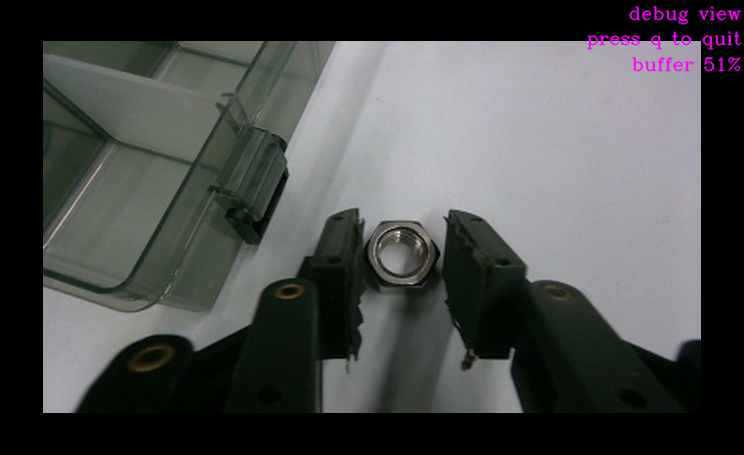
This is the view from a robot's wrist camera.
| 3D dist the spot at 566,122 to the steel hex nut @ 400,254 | 8.8 cm |
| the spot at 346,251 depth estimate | 7.5 cm |
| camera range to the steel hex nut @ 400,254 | 11.2 cm |
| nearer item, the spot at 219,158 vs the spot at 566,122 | the spot at 219,158 |
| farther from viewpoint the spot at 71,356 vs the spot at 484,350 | the spot at 71,356 |
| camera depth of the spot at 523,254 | 11.4 cm |
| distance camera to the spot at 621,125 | 13.4 cm |
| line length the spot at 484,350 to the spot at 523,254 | 5.1 cm |
